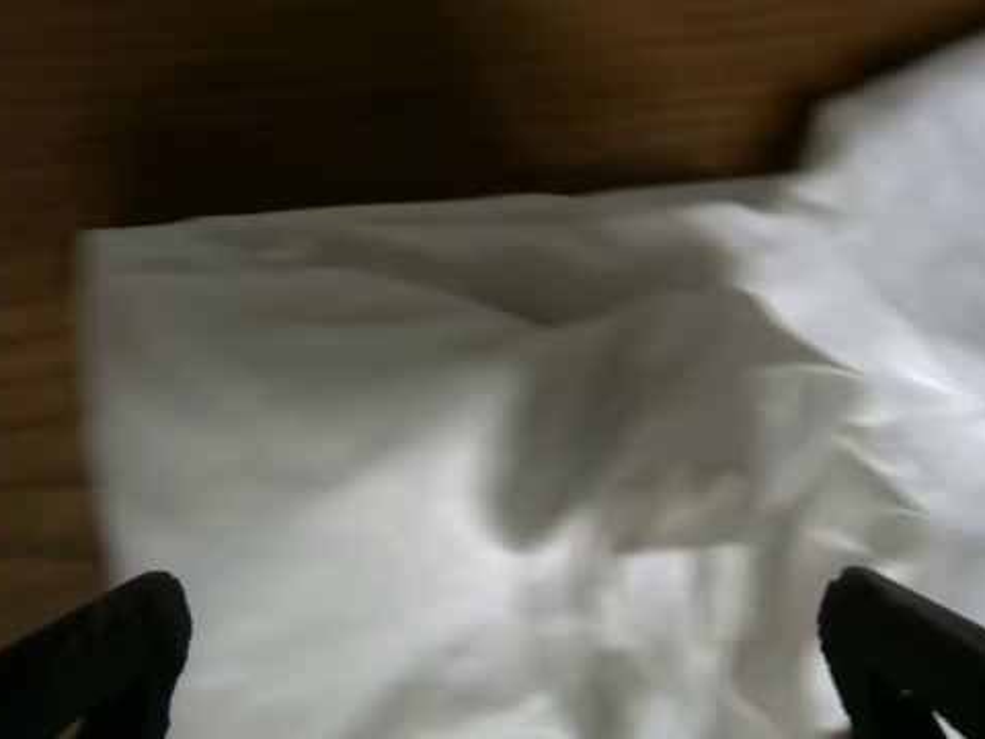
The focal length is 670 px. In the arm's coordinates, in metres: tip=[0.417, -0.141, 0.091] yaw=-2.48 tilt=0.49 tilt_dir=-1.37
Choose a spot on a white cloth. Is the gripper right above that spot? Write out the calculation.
White cloth: at (495, 483)
Where the gripper would land: (430, 486)
Offset right in the image ≈ 0.017 m
Offset up in the image ≈ 0.001 m
Image right, in the arm's axes = (cos(yaw), sin(yaw)) = (cos(-2.48), sin(-2.48)) = (-0.789, -0.614)
Image up, in the arm's axes = (-sin(yaw), cos(yaw)) = (0.614, -0.789)
Move = offset right * image right + offset up * image up = 0.017 * (-0.789, -0.614) + 0.001 * (0.614, -0.789) = (-0.013, -0.011) m
Target = tip + move = (0.417, -0.141) + (-0.013, -0.011) = (0.404, -0.152) m
Distance to move = sqrt((-0.013)^2 + (-0.011)^2) = 0.017 m
Lined up (within 0.02 m)? 0.017 < 0.02, so yes
